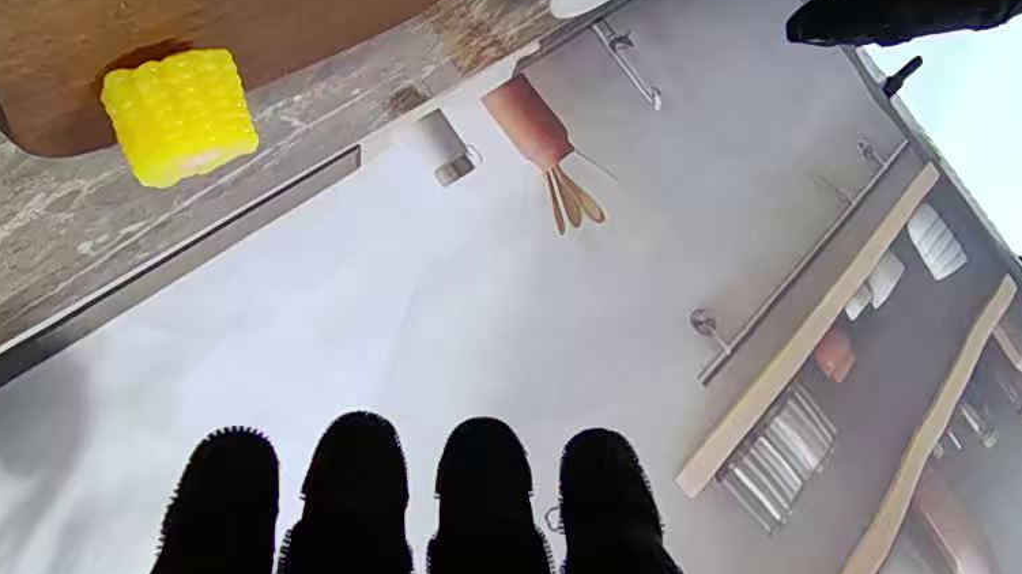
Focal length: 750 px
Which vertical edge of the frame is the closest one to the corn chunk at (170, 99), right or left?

left

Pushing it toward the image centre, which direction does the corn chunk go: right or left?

right

